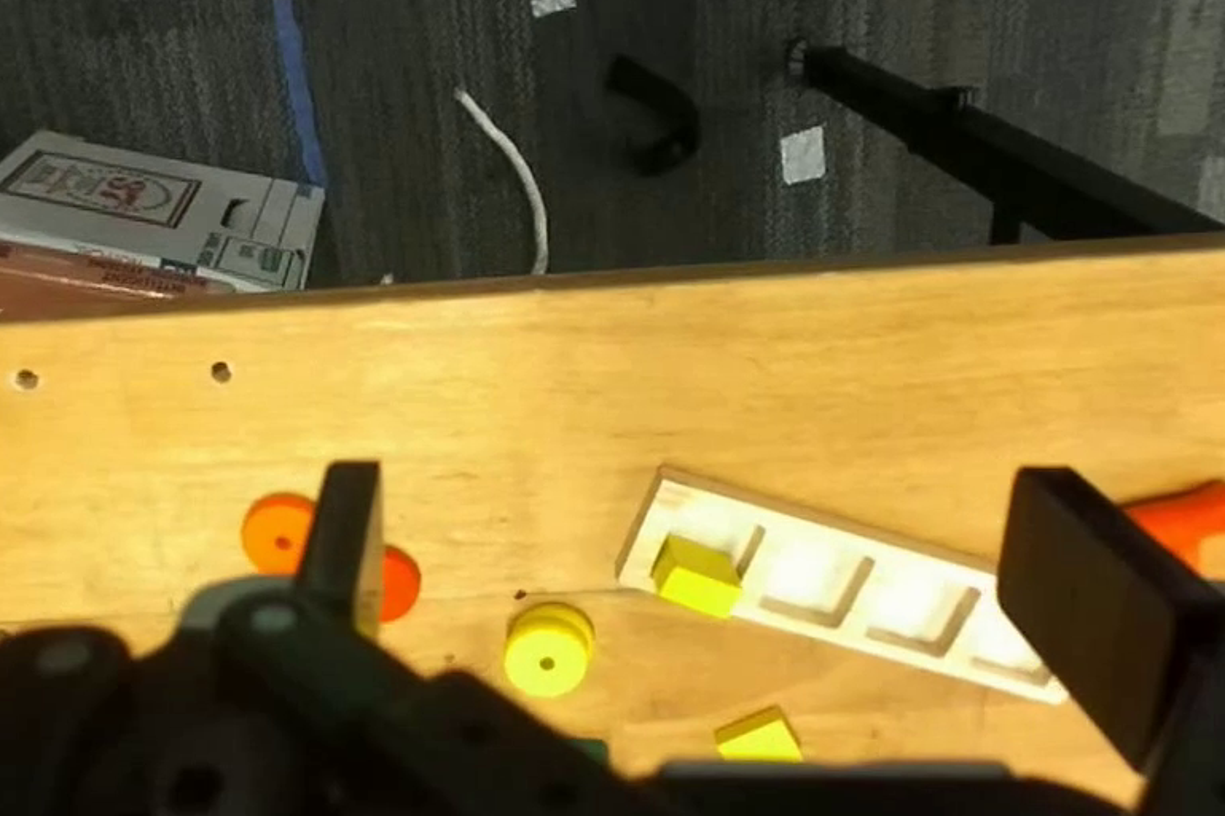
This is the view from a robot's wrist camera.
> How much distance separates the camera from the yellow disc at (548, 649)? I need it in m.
0.510 meters.
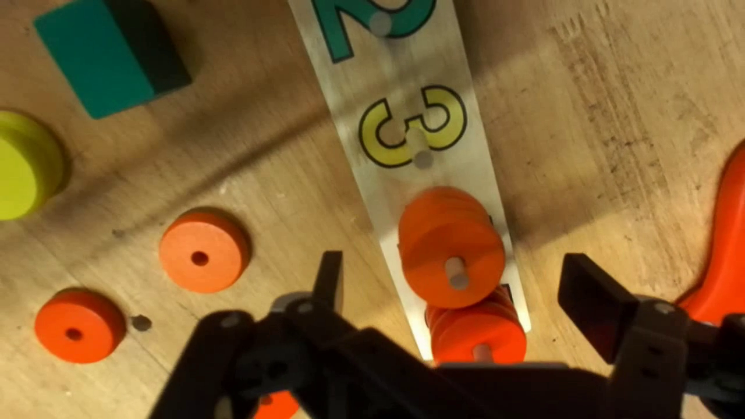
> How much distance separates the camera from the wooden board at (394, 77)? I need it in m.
0.162 meters.
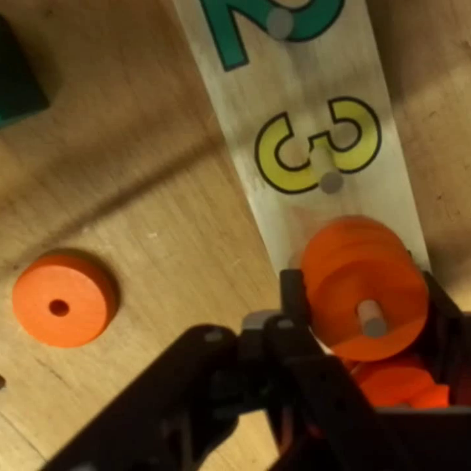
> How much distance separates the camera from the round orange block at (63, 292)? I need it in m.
0.176 meters.
